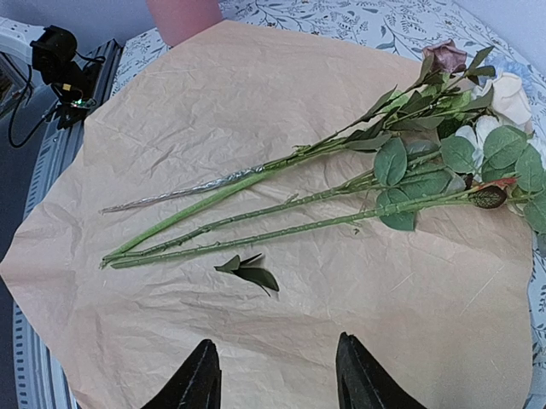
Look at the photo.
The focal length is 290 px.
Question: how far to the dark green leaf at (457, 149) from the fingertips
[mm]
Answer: 232

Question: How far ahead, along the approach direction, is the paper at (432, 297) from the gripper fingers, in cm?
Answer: 9

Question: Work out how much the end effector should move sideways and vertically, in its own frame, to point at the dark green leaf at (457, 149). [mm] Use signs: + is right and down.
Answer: (164, -36)

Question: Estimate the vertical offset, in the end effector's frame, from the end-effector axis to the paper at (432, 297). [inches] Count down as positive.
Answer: 3

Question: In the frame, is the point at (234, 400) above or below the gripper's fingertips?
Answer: below

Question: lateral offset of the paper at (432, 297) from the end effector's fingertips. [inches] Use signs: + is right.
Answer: 5

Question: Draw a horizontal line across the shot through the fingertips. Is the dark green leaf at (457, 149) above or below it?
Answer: above

